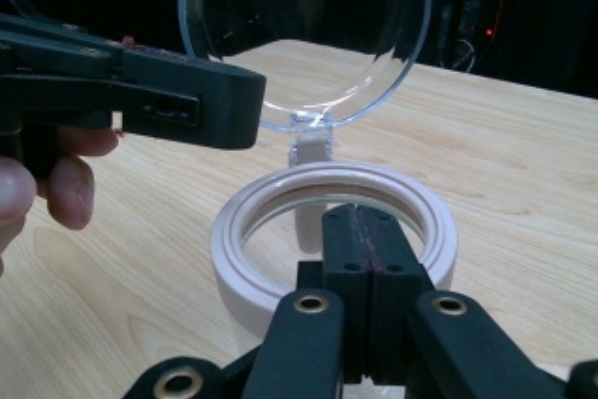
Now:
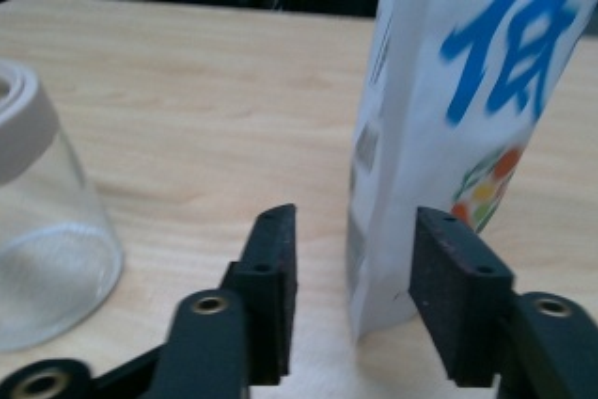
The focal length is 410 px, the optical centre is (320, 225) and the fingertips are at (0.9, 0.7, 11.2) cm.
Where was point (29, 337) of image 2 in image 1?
out of view
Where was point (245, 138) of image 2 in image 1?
[530, 243]
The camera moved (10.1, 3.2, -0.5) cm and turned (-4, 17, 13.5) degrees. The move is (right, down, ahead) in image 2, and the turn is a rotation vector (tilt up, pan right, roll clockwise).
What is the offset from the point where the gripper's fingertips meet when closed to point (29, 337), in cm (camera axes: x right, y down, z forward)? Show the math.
Match in image 1: out of view, so can't triangulate
Depth by eye ≈ 16.7 cm
Right of the camera ≈ -12.0 cm
Down from the camera ≈ 4.6 cm
From the fingertips = (right, down, depth) − fingertips = (-12.0, 4.6, 16.7) − (0.9, 0.7, 11.2) = (-12.9, 3.9, 5.5) cm
Between the fingers? no
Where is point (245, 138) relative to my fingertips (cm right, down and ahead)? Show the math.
Match in image 1: (530, 243)
Lens distortion: small
With the camera's turn undone = (530, 243) rotated by (4, -17, -13.5) degrees = (390, 183)
Shift in x = 390 − 245 = 145 px
Pixels from centre = 390 − 320 = 70 px
Depth = (focal length × move right − pixels from centre × move ahead) / shift = (410 × 10.1 − 70 × (-0.5)) / 145 = (4141 − (-35)) / 145 = 4176 / 145 = 28.8 cm
Right of the camera = (x − centre x) × depth / focal length = (245 − 320) × 28.8 / 410 = -5.3 cm
Down from the camera = (y − centre y) × depth / focal length = (138 − 225) × 28.8 / 410 = -6.1 cm
From the fingertips = (right, down, depth) − fingertips = (-5.3, -6.1, 28.8) − (0.9, 0.7, 11.2) = (-6.2, -6.8, 17.6) cm
Between the fingers? no
